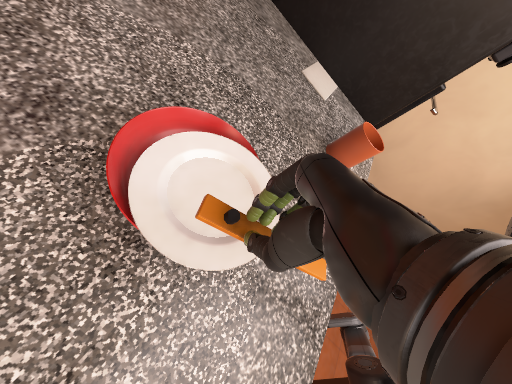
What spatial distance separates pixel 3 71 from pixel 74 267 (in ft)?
1.031

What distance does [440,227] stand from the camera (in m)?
1.901

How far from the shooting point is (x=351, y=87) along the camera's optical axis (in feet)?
3.296

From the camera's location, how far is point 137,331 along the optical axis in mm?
267

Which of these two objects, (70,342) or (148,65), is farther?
(148,65)

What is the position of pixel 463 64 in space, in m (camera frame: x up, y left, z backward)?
(0.510, -0.830, -0.767)

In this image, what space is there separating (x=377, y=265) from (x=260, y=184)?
330mm

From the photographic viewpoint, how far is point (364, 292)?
0.065m

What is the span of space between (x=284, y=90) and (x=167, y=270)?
0.673 metres

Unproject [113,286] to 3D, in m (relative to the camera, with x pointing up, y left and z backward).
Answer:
(-0.133, 0.201, -0.270)

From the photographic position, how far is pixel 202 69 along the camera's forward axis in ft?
1.674

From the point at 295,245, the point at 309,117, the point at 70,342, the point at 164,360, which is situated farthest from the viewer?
the point at 309,117

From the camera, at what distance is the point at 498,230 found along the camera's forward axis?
5.440 feet

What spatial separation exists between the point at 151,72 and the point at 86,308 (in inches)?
17.73

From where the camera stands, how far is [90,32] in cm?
38.1

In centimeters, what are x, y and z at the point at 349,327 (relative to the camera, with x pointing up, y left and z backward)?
(-62.0, -42.8, -87.7)

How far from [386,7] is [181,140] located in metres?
1.029

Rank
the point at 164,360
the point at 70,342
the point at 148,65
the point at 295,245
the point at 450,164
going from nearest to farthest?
1. the point at 295,245
2. the point at 70,342
3. the point at 164,360
4. the point at 148,65
5. the point at 450,164

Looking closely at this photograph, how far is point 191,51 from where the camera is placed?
1.679 feet

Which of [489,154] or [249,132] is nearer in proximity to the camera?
[249,132]

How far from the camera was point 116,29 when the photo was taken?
0.414 metres

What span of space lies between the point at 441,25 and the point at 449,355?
1.177m

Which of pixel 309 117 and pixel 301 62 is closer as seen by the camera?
pixel 309 117
